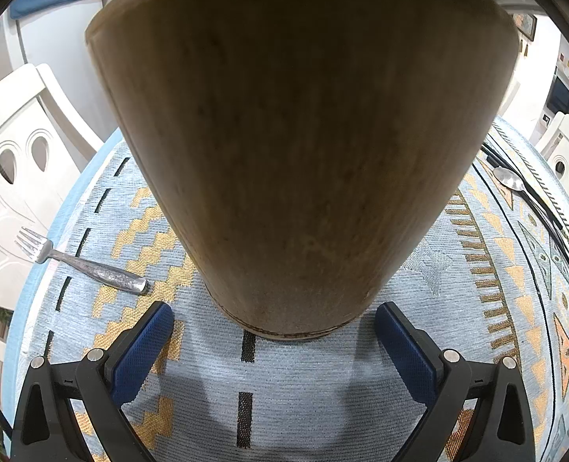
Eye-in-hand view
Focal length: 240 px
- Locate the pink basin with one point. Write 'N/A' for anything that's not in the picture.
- N/A
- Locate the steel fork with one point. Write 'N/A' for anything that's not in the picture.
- (x=81, y=264)
